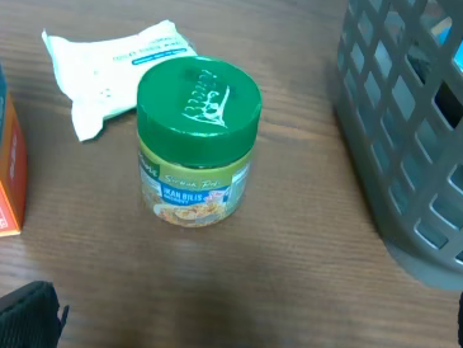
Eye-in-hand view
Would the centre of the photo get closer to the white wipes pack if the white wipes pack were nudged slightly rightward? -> yes
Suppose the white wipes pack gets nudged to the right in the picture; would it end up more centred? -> yes
